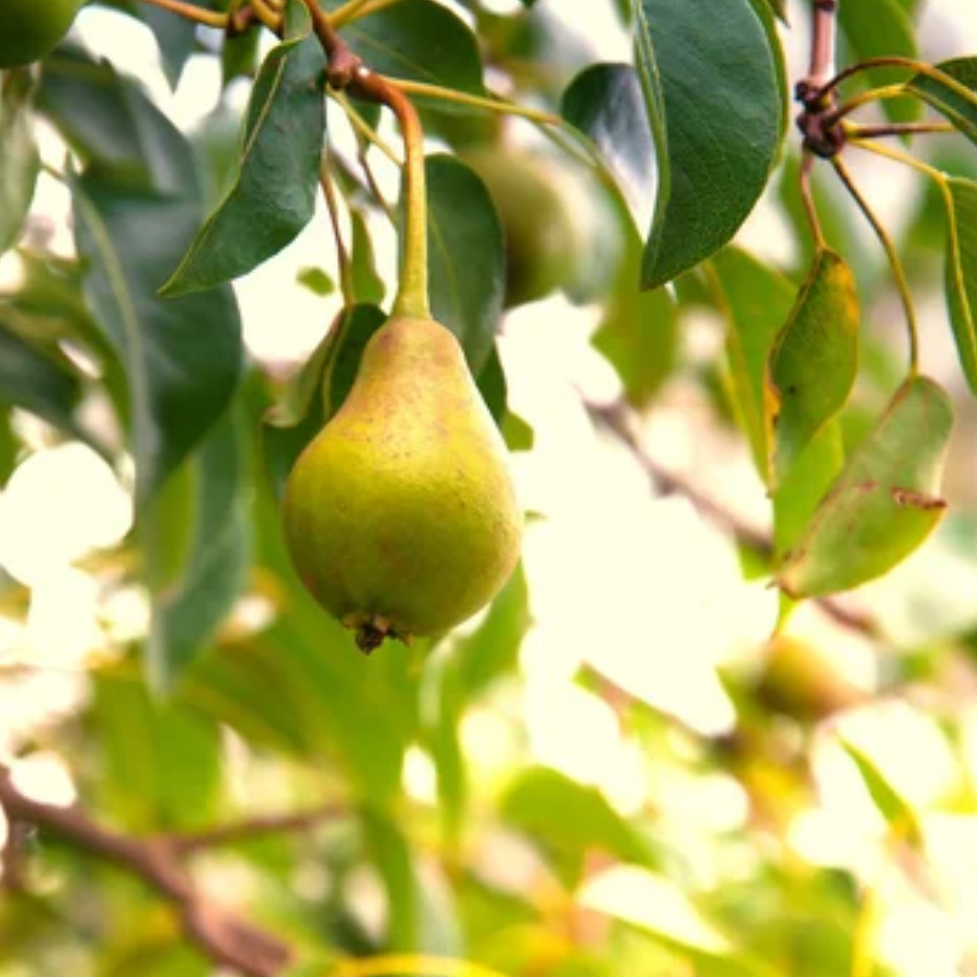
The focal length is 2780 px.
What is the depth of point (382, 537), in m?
0.57
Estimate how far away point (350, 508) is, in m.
0.57
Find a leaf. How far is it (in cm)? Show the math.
Location: (156, 325)
Edges: (121, 187), (190, 454)
Span in pixels = √((190 - 121)² + (454 - 187)²) = 276 px
Physical span ≈ 7.3 cm
Depth = focal length × physical span / span in pixels = 2780 × 7.3 / 276 = 73.5 cm
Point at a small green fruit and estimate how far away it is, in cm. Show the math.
Location: (405, 494)
Edges: (388, 637), (422, 319)
Span in pixels = √((422 - 388)² + (637 - 319)²) = 320 px
Physical span ≈ 6.6 cm
Depth = focal length × physical span / span in pixels = 2780 × 6.6 / 320 = 57.3 cm
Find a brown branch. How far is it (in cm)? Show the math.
Location: (256, 829)
Edges: (173, 846), (348, 812)
Span in pixels = √((348 - 173)² + (846 - 812)²) = 178 px
Physical span ≈ 6.8 cm
Depth = focal length × physical span / span in pixels = 2780 × 6.8 / 178 = 106.2 cm
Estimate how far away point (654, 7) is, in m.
0.58
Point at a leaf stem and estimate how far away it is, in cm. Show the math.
Location: (892, 259)
Edges: (840, 159), (918, 373)
Span in pixels = √((918 - 840)² + (373 - 159)²) = 228 px
Physical span ≈ 5.1 cm
Depth = focal length × physical span / span in pixels = 2780 × 5.1 / 228 = 62.2 cm
